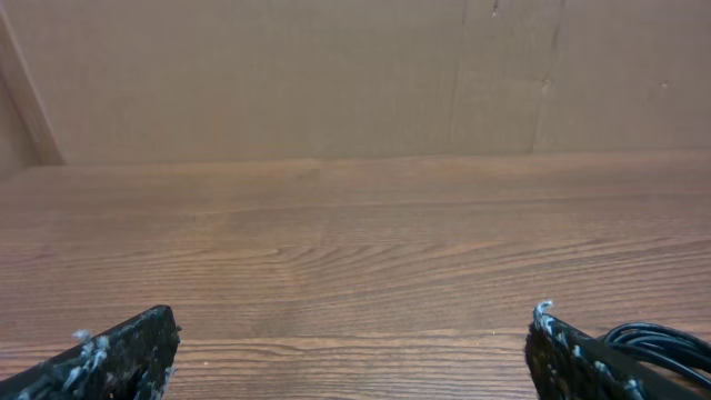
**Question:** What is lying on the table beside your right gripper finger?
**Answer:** a coiled cable

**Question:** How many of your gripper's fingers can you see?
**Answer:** I can see two gripper fingers.

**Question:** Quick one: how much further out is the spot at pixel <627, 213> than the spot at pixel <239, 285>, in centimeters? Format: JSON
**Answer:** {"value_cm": 9.3}

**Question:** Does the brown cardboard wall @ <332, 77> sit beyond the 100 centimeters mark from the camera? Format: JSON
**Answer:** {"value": false}

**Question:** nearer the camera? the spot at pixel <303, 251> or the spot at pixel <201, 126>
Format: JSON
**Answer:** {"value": "spot at pixel <303, 251>"}

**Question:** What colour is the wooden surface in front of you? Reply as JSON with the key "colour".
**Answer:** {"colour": "brown"}

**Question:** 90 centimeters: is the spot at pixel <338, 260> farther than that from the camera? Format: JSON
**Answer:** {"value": false}

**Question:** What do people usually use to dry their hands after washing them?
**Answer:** a towel

